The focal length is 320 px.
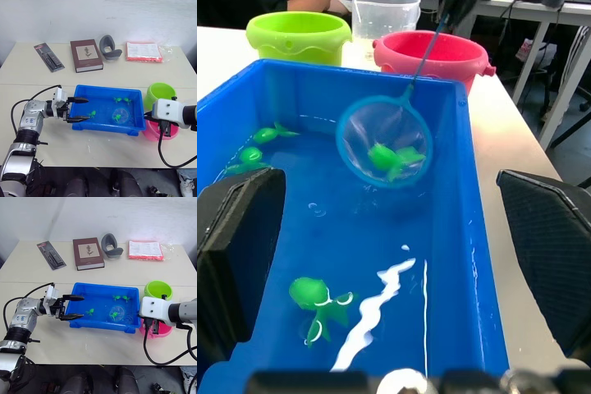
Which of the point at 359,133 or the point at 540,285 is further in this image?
the point at 359,133

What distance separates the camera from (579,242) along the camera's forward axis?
2.58 inches

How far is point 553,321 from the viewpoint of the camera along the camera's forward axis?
0.07m

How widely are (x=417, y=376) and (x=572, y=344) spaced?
4.0cm

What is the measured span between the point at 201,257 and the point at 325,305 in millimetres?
123

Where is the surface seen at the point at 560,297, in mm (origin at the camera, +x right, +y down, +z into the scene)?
(36, 22, 72)

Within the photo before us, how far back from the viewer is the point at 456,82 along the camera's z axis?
0.27m

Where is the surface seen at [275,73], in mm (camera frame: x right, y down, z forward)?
(-110, -114, 289)

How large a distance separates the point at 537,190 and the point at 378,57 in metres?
0.27

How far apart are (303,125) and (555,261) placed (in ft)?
0.94

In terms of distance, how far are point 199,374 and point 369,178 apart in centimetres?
18.7

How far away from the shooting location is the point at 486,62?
12.17 inches

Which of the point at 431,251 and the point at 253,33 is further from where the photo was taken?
the point at 253,33

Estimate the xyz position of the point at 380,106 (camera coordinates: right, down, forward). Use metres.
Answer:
(-0.011, -0.070, 0.251)

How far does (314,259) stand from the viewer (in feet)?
0.65

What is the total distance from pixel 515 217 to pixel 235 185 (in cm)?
7.4

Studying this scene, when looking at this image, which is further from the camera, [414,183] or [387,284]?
[414,183]

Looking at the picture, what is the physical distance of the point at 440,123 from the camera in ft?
0.90

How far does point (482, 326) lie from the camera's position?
100 mm

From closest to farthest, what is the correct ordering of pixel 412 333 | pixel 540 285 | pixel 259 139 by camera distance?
pixel 540 285 < pixel 412 333 < pixel 259 139

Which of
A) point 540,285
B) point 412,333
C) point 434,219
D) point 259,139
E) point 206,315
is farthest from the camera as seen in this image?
point 259,139

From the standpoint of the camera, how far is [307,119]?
311 mm

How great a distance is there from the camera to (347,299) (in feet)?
0.58
